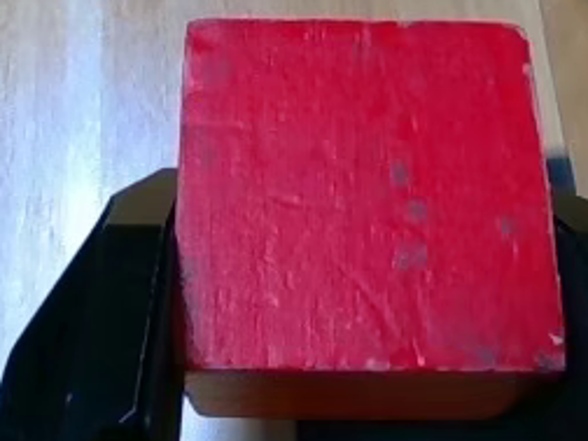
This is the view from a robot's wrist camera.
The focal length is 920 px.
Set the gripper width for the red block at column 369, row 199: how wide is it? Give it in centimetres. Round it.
4cm
